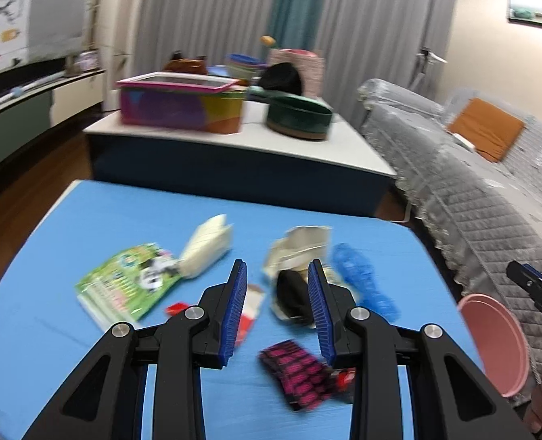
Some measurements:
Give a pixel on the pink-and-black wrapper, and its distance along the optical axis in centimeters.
<299, 371>, 19.0 centimetres
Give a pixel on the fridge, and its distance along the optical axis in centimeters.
I can't spot any fridge.
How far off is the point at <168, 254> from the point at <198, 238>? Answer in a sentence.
The vector from the point at <198, 238> to the point at <168, 254> has a length of 4.3 centimetres.
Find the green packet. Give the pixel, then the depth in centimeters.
<125, 284>, 24.3 centimetres
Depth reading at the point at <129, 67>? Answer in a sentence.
The point at <129, 67> lies at roughly 138.2 centimetres from the camera.
